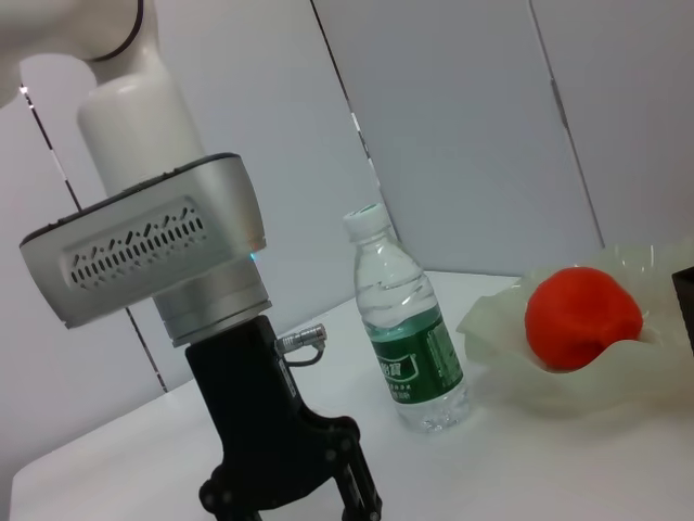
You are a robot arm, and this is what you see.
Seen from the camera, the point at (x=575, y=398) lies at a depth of 450 millimeters.
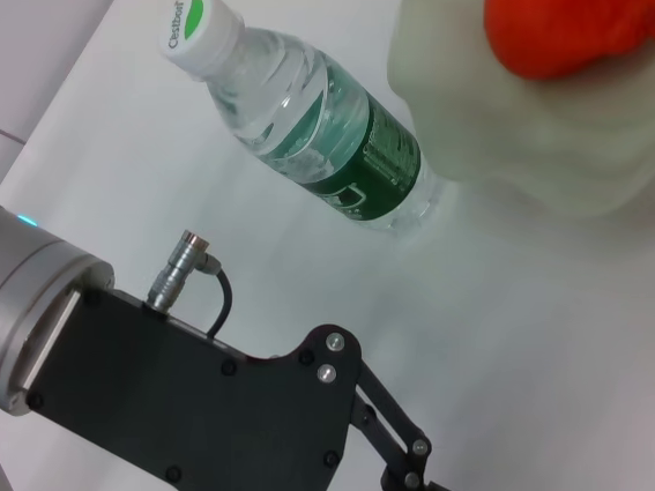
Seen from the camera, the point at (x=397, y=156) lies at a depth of 360 millimeters.
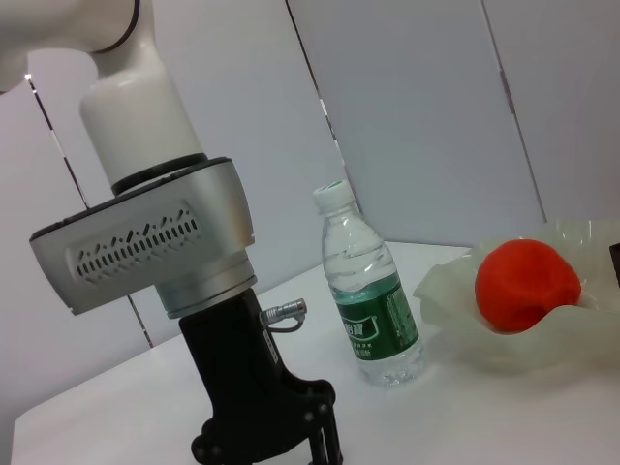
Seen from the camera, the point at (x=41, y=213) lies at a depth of 813 millimeters.
